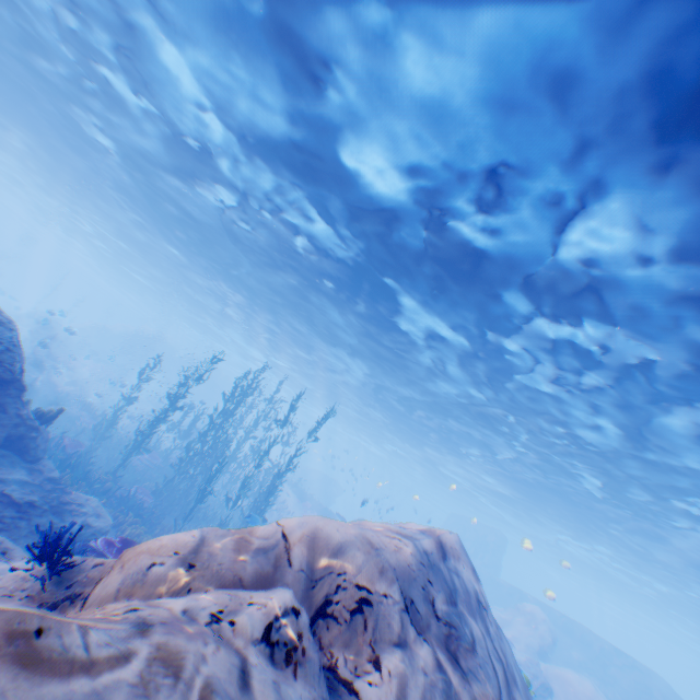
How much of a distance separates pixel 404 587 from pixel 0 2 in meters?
21.5

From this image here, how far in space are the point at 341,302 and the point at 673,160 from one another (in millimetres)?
12969

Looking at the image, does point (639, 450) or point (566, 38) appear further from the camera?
point (639, 450)

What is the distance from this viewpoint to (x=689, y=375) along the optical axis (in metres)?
9.59

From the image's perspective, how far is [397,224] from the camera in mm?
10859

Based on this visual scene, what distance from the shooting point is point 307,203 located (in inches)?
489

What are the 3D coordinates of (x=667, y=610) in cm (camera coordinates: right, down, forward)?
(3268, 2683, 3600)

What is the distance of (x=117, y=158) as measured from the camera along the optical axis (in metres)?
17.7

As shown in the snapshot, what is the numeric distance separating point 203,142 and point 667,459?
21169 millimetres

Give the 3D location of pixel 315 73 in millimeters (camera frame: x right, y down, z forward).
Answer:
(-807, -6467, 8195)

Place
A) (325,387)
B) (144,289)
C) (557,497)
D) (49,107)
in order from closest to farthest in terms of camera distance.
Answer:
1. (49,107)
2. (557,497)
3. (325,387)
4. (144,289)

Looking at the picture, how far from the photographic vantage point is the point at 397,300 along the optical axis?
1450 centimetres

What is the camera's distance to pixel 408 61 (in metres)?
6.93

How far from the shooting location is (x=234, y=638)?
2109mm

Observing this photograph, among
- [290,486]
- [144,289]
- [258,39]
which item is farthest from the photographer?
[144,289]

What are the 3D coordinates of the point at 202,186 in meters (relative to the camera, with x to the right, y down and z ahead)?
(-6.47, -7.19, 15.40)

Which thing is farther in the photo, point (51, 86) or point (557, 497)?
point (557, 497)

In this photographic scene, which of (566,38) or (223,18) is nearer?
(566,38)

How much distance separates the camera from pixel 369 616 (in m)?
3.31

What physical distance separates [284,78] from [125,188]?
54.8 feet

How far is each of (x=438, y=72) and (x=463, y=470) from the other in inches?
1297

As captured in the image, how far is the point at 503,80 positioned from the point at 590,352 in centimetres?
826

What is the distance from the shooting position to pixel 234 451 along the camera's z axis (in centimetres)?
2048
